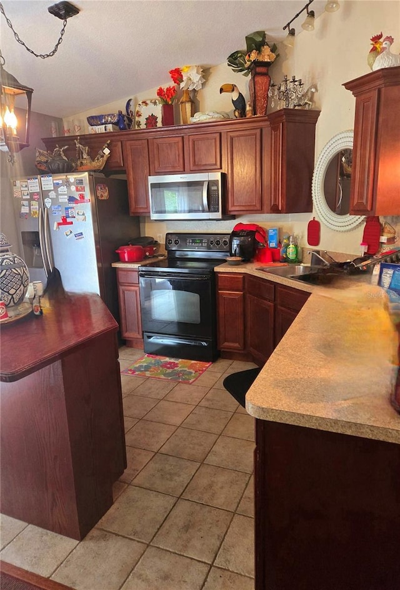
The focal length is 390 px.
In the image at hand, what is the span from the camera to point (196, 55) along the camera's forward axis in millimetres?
3367

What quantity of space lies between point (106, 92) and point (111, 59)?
0.66 metres

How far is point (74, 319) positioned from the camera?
184cm

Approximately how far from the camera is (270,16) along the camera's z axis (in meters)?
2.82

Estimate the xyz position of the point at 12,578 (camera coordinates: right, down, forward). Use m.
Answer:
(-0.75, 1.13, 1.54)

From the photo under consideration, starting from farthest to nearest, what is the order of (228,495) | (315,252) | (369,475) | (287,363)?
(315,252) > (228,495) > (287,363) > (369,475)

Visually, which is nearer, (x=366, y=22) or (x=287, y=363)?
(x=287, y=363)

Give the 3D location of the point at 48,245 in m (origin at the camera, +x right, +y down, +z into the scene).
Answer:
(-1.47, -0.48, 3.74)

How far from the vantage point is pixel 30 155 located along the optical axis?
4086mm

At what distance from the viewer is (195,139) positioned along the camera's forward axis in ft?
11.7

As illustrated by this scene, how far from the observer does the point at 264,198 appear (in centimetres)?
342

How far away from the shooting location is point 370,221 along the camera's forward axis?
2.64 m

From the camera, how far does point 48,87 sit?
3.58 m

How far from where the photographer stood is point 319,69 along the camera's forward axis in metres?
3.05

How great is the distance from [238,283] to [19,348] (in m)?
2.19

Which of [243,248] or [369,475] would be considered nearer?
[369,475]

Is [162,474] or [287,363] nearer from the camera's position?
[287,363]

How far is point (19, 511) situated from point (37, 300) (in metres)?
1.00

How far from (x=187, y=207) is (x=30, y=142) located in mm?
1930

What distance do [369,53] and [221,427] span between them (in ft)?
8.21

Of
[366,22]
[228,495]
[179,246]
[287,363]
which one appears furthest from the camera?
[179,246]

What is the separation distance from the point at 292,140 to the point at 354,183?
3.03 feet

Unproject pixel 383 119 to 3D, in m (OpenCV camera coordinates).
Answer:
(1.02, -0.98, 2.15)
